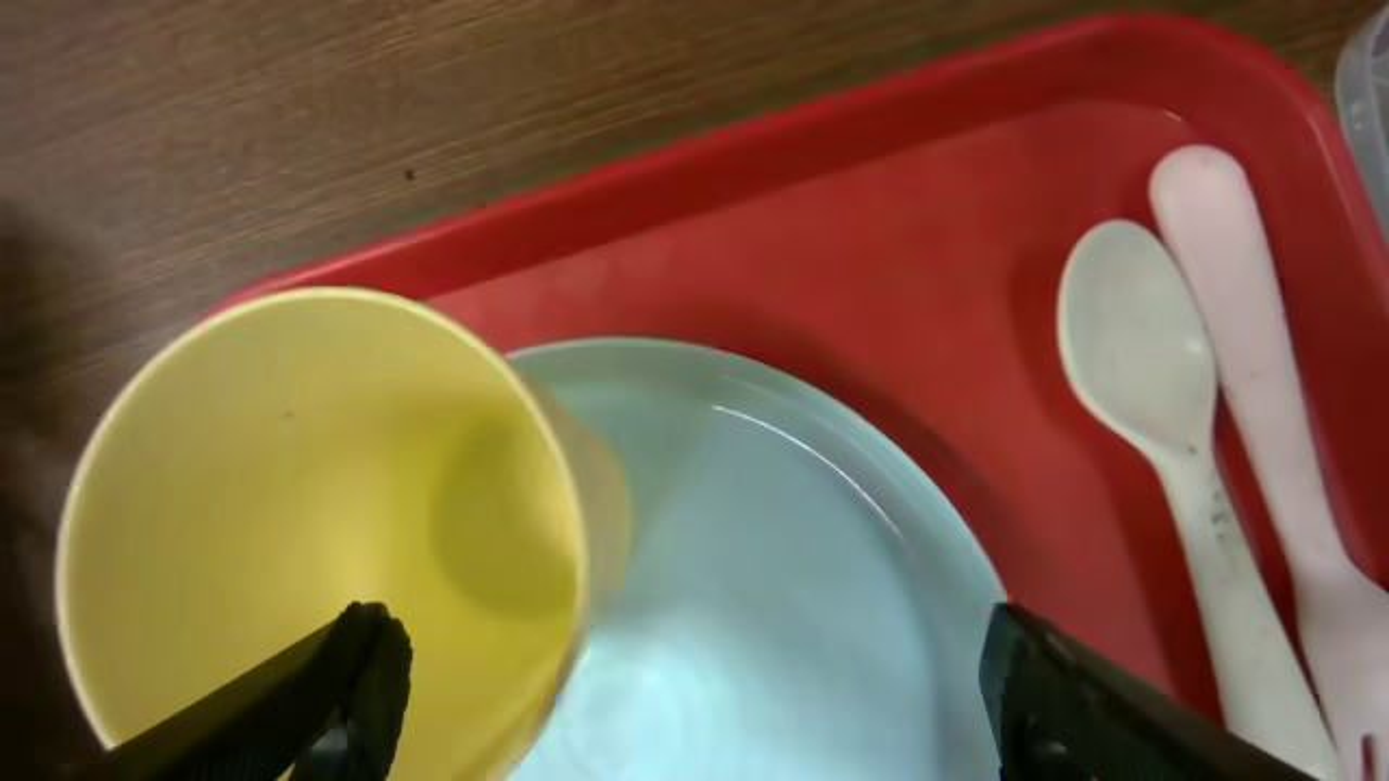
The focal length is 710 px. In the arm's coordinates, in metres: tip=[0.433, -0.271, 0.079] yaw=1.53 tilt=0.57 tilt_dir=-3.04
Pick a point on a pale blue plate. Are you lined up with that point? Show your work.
Pale blue plate: pixel (760, 586)
Spot straight below the gripper: (720, 561)
Error right in the image ≈ 0.010 m
Error up in the image ≈ -0.007 m
Image right, in the arm's axes = (cos(yaw), sin(yaw)) = (cos(1.53), sin(1.53)) = (0.041, 0.999)
Image up, in the arm's axes = (-sin(yaw), cos(yaw)) = (-0.999, 0.041)
Move = error right × image right + error up × image up = 0.010 × (0.041, 0.999) + (-0.007) × (-0.999, 0.041) = (0.007, 0.010) m
Goal = tip + move = (0.433, -0.271) + (0.007, 0.010) = (0.440, -0.261) m
Length of the move = √(0.007² + 0.010²) = 0.012 m
Lined up (within 0.02 m)? 0.012 < 0.02, so yes
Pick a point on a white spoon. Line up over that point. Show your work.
White spoon: pixel (1151, 413)
Spot straight below the gripper: (720, 561)
Error right in the image ≈ 0.100 m
Error up in the image ≈ 0.036 m
Image right, in the arm's axes = (cos(yaw), sin(yaw)) = (cos(1.53), sin(1.53)) = (0.041, 0.999)
Image up, in the arm's axes = (-sin(yaw), cos(yaw)) = (-0.999, 0.041)
Move = error right × image right + error up × image up = 0.100 × (0.041, 0.999) + 0.036 × (-0.999, 0.041) = (-0.032, 0.101) m
Goal = tip + move = (0.433, -0.271) + (-0.032, 0.101) = (0.401, -0.170) m
Length of the move = √((-0.032)² + 0.101²) = 0.106 m
Lined up to begin with (within 0.02 m)? 0.106 ≥ 0.02, so no
